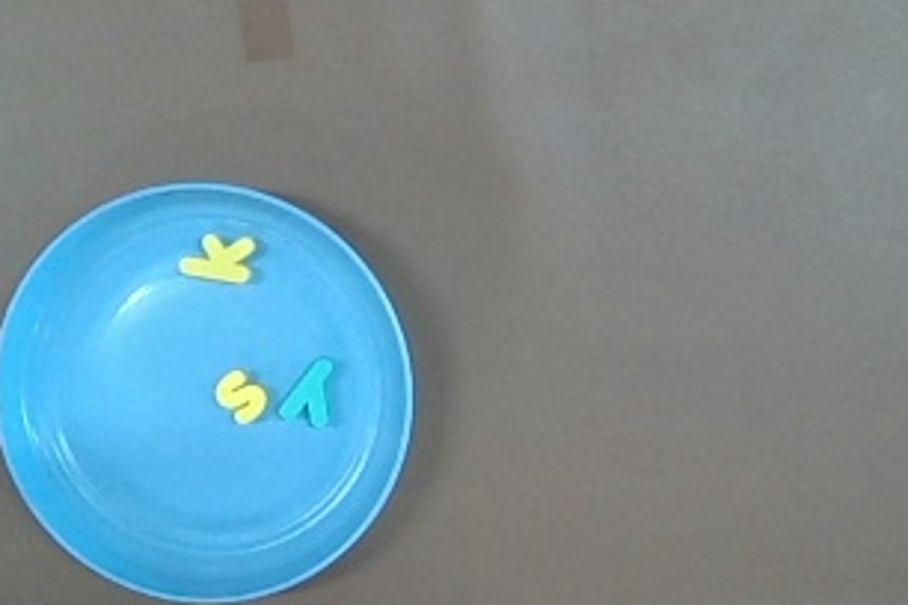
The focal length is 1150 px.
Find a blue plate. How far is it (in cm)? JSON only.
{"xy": [120, 398], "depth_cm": 55.9}
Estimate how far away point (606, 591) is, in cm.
56.6
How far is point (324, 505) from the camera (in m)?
0.558
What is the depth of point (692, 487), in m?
0.559
